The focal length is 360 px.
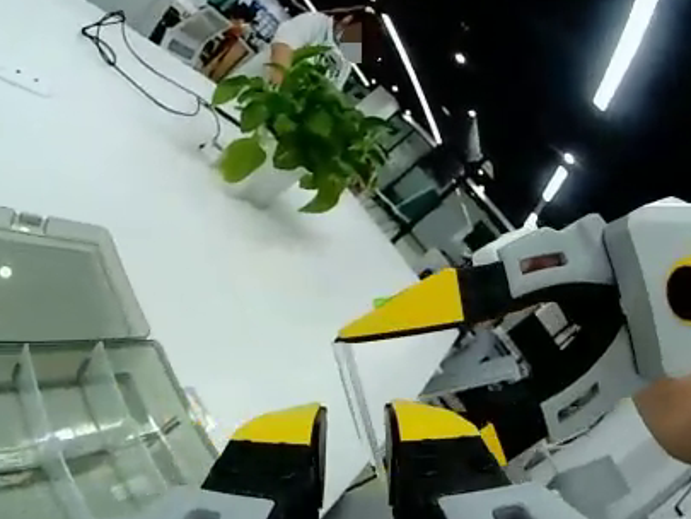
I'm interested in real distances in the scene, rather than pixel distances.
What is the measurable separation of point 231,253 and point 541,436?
45.6cm

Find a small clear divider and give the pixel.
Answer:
(357, 396)

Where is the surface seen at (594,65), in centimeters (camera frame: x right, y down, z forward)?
(223.3, -171.5, 230.0)

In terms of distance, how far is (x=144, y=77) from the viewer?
0.632 meters

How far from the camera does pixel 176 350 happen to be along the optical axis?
297 mm

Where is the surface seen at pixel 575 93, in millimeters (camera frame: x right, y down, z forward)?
(2303, -1644, 2775)

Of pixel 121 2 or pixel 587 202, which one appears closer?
pixel 121 2

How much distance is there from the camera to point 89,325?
206mm

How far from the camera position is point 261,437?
0.084 meters

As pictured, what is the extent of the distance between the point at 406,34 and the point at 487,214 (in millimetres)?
3007

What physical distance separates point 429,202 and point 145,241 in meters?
1.916

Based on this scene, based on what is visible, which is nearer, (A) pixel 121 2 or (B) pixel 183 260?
(B) pixel 183 260

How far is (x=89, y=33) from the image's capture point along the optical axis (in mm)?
506

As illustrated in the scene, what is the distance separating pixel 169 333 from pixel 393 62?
18.442ft

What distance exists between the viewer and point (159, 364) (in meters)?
0.223

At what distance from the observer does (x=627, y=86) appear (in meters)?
2.073

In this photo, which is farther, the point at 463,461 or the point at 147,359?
the point at 147,359

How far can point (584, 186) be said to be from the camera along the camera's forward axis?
145.85 inches
